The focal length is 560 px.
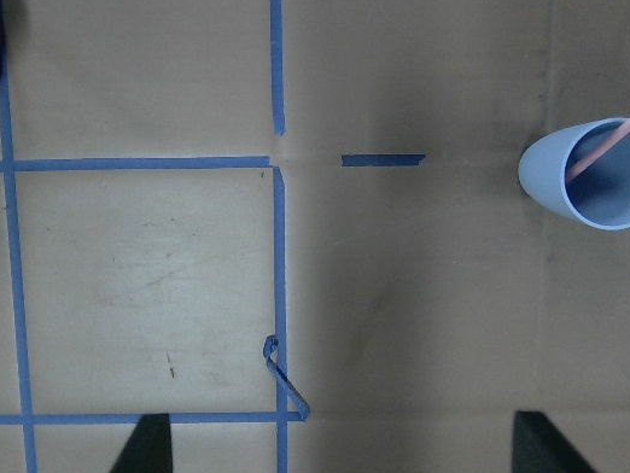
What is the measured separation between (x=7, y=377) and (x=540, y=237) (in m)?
0.51

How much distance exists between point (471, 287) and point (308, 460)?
0.23 metres

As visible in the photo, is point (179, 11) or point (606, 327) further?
point (606, 327)

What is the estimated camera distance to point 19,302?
509mm

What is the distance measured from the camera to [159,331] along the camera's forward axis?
1.693ft

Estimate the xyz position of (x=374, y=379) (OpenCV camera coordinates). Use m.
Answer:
(0.056, 0.133, 0.527)

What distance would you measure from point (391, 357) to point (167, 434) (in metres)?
0.40

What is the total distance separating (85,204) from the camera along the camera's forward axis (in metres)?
0.49

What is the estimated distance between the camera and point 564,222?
0.51 metres

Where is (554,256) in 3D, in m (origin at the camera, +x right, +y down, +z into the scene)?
(0.217, 0.018, 0.511)

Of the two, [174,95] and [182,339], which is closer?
[174,95]

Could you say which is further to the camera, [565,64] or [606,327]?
[606,327]

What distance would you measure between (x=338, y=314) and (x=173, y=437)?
7.75 inches

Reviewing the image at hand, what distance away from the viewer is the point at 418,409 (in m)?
0.53

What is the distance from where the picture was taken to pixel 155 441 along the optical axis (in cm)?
13.1

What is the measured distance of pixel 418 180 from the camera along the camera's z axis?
497mm

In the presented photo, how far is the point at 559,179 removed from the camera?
0.39 m

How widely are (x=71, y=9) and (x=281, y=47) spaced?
183mm

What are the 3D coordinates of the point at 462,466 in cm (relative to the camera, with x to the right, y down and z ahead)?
(14.1, 21.9, 54.4)

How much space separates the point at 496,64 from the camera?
0.48 m

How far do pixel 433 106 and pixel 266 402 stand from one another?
0.31 meters
